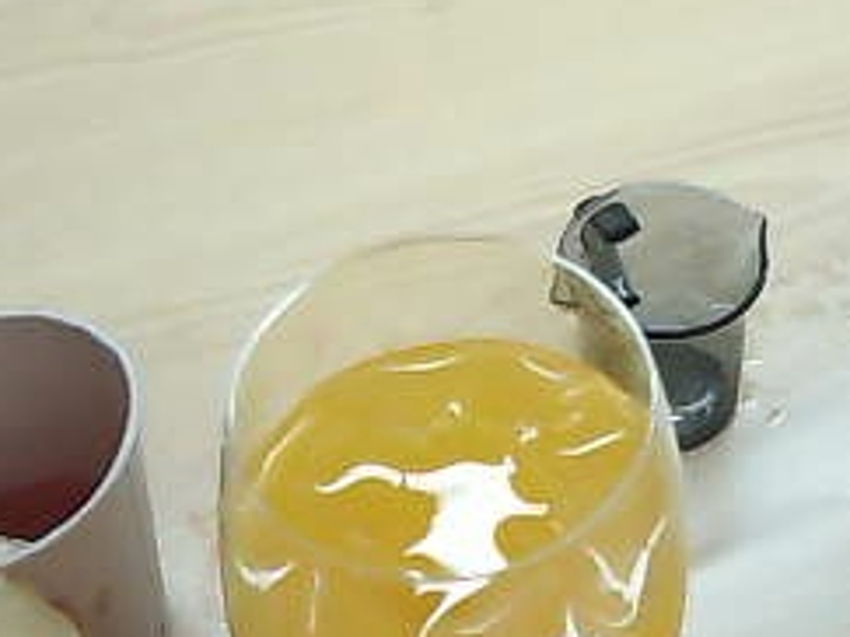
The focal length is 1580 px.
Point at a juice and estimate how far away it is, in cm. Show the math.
Position in the image: (449, 537)
Opposite edges: (225, 597), (682, 562)
Apparent size = sqrt((682 - 225)**2 + (597 - 562)**2) = 458 px
Actual size ~ 7.1 cm
Distance = focal length * actual size / apparent size = 1580 * 7.1 / 458 = 24.5 cm
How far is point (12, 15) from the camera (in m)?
0.600
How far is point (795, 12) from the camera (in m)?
0.607
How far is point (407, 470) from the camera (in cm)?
25.5
